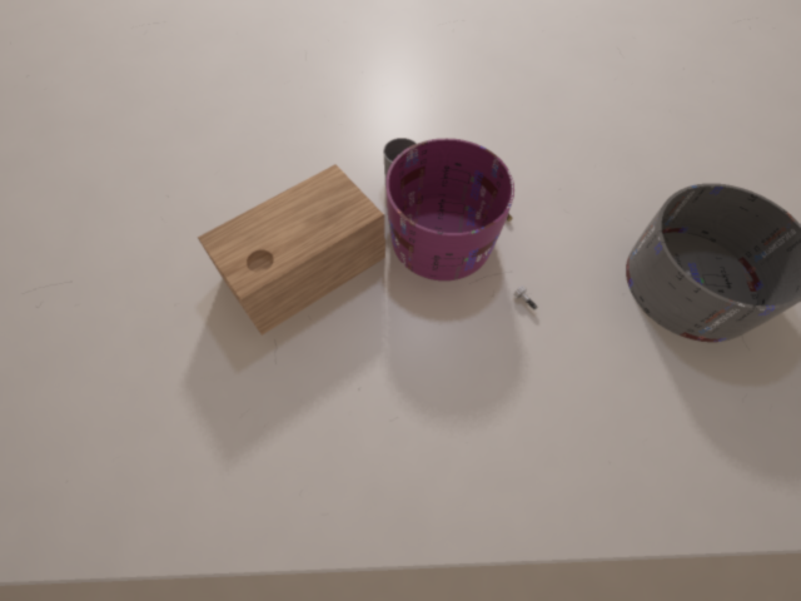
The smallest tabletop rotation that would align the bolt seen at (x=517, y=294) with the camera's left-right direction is 54°.
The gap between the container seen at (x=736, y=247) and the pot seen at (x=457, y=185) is 4.6 inches.
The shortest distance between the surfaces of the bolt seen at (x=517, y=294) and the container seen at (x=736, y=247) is 3.5 inches.
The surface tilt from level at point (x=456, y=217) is 0°.
